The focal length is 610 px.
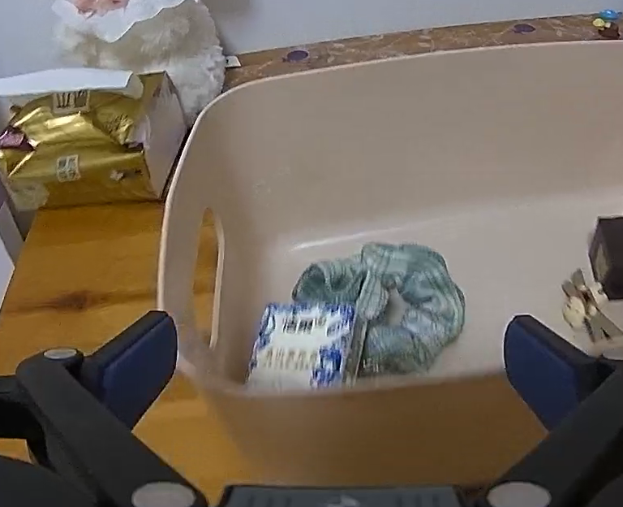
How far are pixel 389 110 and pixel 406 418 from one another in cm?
20.2

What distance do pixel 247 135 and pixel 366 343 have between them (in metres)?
0.13

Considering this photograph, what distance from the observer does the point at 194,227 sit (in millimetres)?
276

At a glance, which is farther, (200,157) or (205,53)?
(205,53)

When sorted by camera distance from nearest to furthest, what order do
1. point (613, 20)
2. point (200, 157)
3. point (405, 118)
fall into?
1. point (200, 157)
2. point (405, 118)
3. point (613, 20)

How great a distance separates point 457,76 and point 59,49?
1.152 ft

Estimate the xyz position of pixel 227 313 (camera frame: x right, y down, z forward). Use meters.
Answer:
(-0.042, 0.030, 0.299)

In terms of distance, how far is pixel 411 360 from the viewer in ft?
1.00

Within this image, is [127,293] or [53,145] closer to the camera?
[127,293]

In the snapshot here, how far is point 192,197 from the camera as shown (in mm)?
282

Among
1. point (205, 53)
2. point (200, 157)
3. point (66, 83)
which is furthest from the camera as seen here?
point (205, 53)

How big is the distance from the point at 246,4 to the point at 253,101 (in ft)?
1.05

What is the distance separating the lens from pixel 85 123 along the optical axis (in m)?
0.44

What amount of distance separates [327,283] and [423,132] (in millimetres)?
111

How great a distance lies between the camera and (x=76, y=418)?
3.20 inches

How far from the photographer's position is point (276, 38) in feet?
2.04

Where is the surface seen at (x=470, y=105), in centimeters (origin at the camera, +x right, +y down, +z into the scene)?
(9.4, -8.6, 34.1)

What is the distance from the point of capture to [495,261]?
36.1 centimetres

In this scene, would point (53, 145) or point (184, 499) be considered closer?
point (184, 499)

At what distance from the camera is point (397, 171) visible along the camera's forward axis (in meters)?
0.37

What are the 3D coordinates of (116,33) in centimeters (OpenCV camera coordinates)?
(-16.2, -17.5, 45.3)

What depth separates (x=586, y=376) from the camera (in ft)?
0.35

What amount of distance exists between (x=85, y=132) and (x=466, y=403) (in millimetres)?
368
